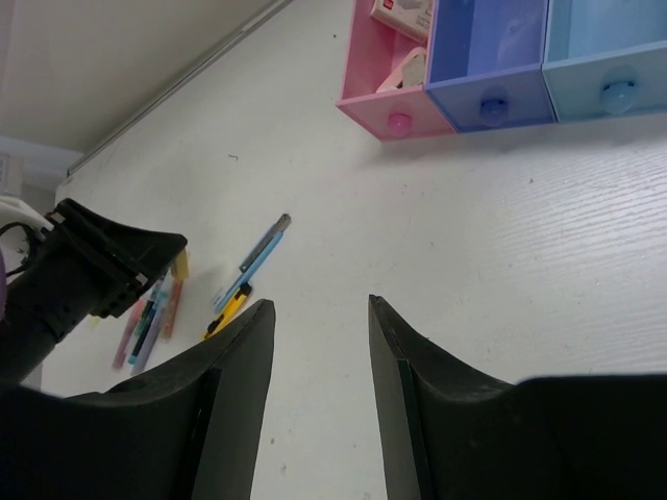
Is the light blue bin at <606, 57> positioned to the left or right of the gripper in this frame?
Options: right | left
right
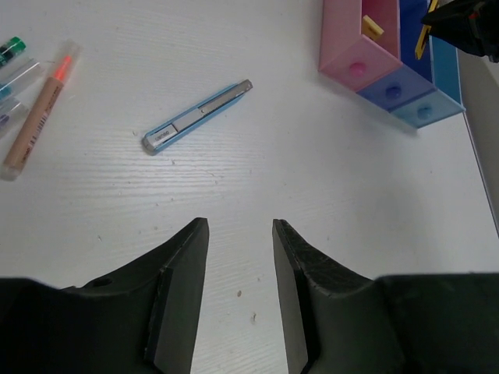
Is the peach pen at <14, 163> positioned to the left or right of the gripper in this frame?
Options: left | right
left
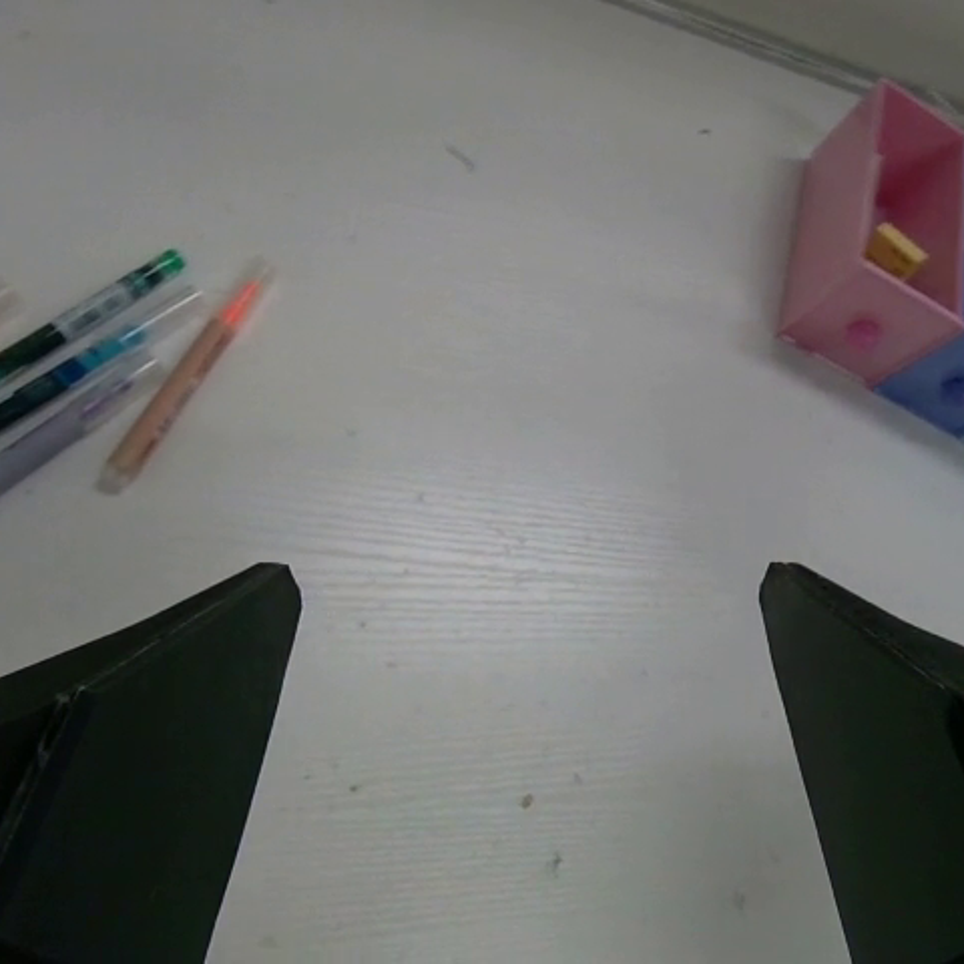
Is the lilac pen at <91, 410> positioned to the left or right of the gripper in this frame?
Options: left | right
left
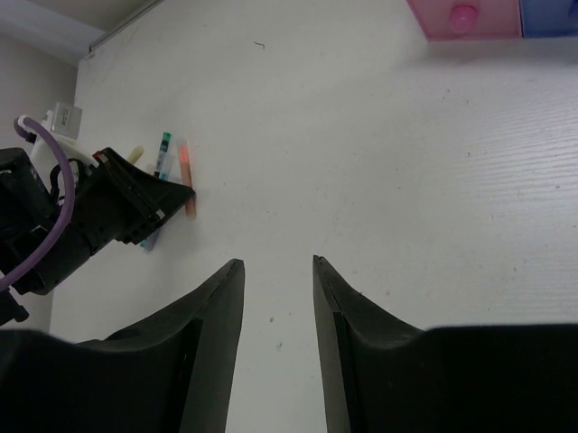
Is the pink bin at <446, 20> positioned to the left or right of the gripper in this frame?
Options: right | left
right
